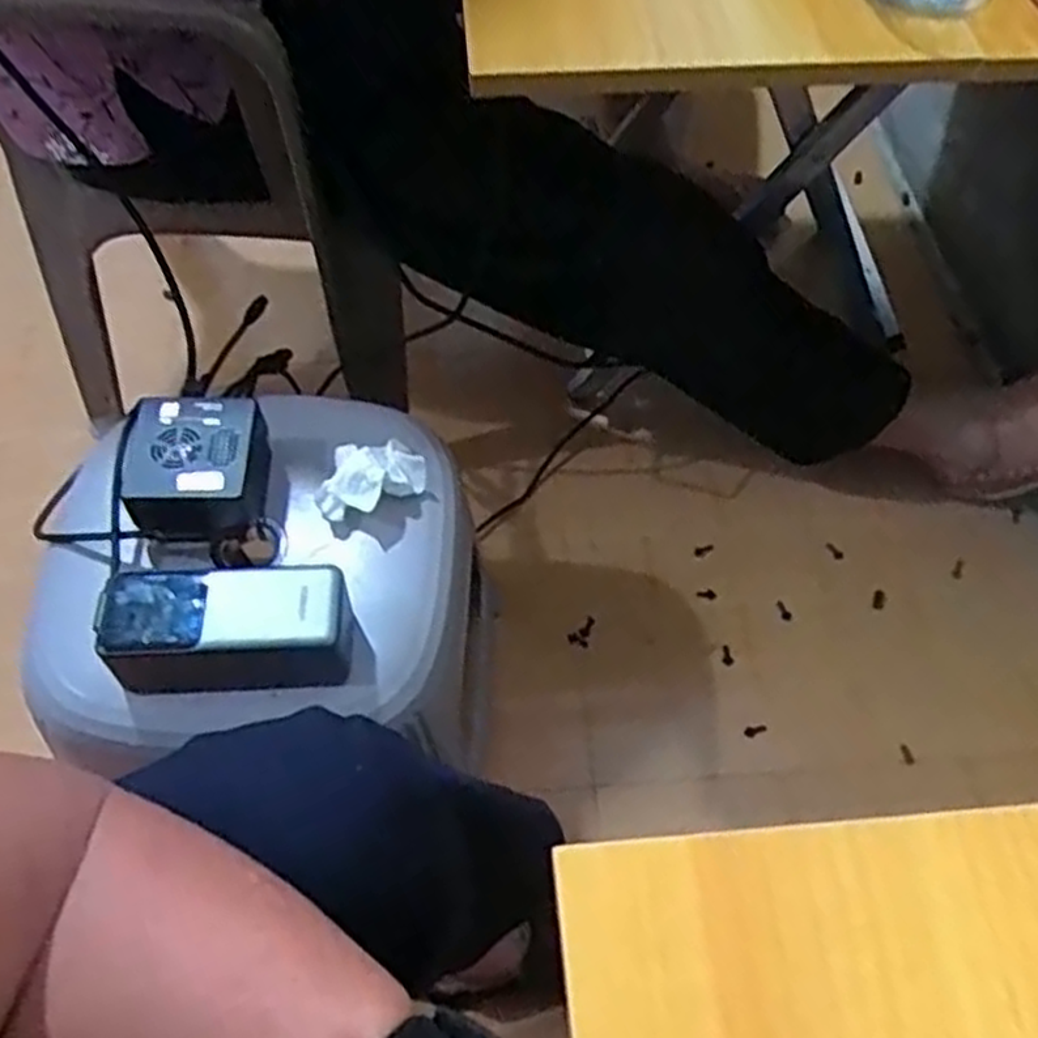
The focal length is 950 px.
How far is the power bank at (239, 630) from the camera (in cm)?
52.4
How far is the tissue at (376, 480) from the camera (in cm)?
60.5
